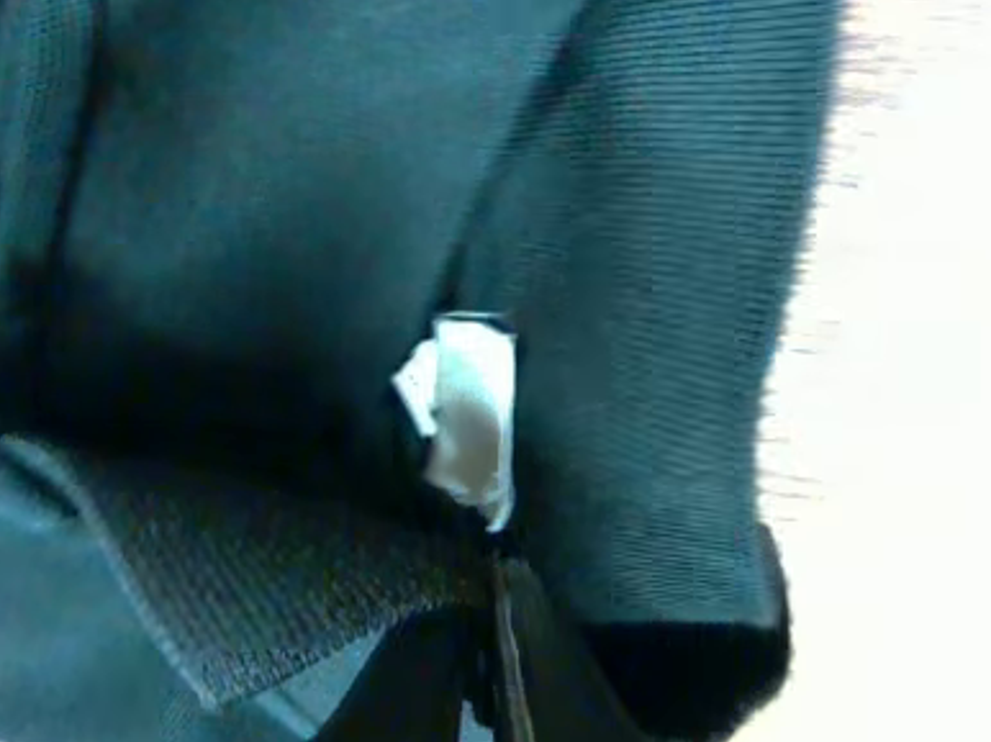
you need to point at the dark fabric at column 160, row 101 - up or down in your camera picture?
Answer:
Move the hand up.
Should the hand be moved left or right to match up with the dark fabric at column 160, row 101?
Answer:
I'd say left.
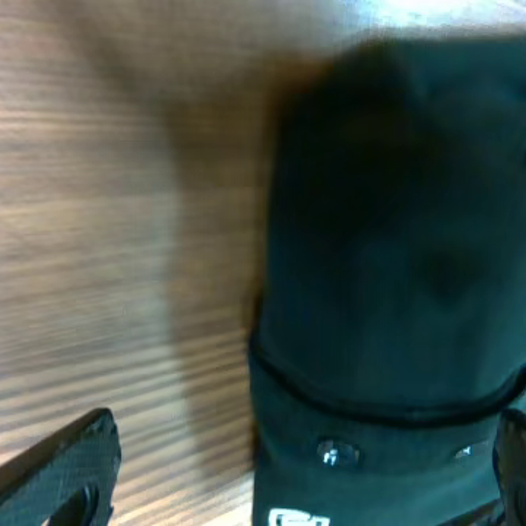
you need to point at the dark fabric at column 402, row 240 - up or down in your camera picture?
Answer:
Move the hand up.
Should the hand be moved left or right to match up with the dark fabric at column 402, row 240?
Answer:
I'd say right.
